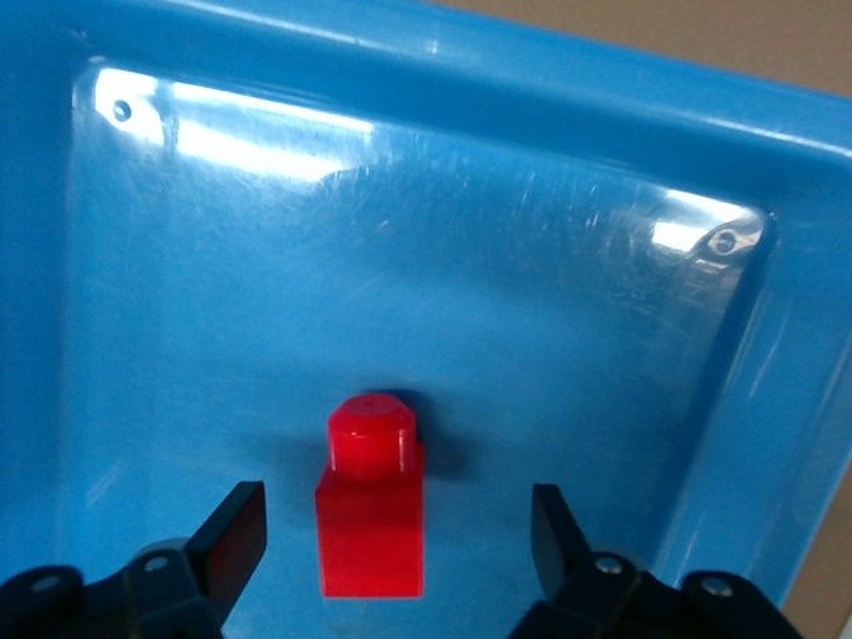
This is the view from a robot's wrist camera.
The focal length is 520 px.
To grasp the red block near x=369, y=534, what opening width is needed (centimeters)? 3.0 centimeters.
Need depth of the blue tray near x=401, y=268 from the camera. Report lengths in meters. 0.157 meters.
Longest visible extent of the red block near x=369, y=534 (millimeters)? 59 millimeters.
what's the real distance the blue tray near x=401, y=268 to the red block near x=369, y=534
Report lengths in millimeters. 78 millimeters.
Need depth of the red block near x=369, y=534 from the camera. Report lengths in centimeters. 14.6 centimeters.
